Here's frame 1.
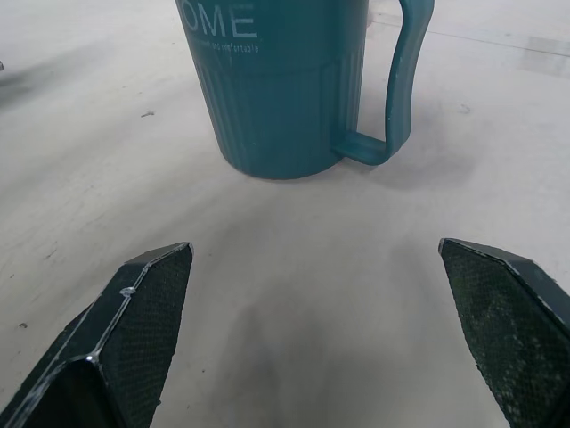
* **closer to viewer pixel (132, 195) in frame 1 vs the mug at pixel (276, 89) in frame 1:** The mug at pixel (276, 89) in frame 1.
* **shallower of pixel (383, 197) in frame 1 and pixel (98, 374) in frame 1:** Pixel (98, 374) in frame 1.
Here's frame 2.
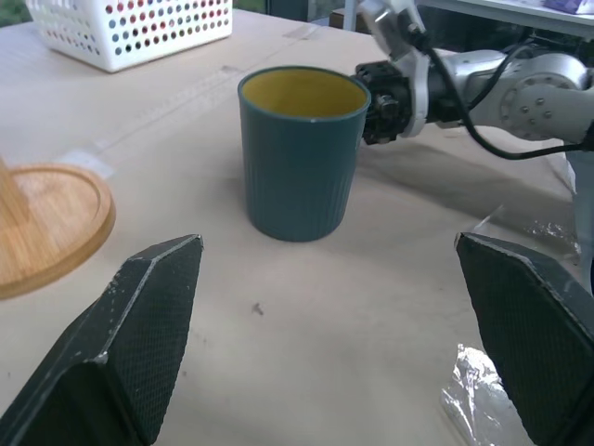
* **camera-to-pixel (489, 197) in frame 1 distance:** 5.5 inches.
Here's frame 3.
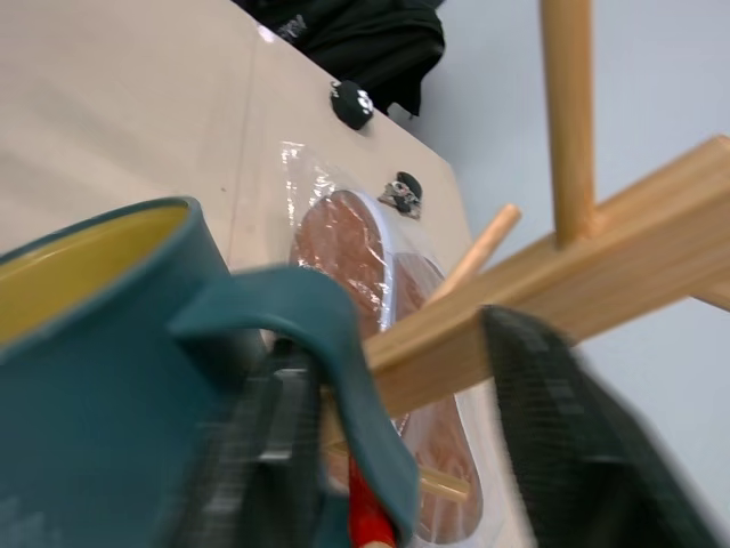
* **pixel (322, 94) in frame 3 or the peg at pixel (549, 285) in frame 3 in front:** The peg at pixel (549, 285) in frame 3.
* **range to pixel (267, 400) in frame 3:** 2.7 inches.
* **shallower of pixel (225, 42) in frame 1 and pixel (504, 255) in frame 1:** Pixel (504, 255) in frame 1.
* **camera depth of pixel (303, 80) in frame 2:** 9.6 inches.
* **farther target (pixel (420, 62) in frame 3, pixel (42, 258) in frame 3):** Pixel (420, 62) in frame 3.
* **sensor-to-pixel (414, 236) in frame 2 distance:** 10.2 inches.
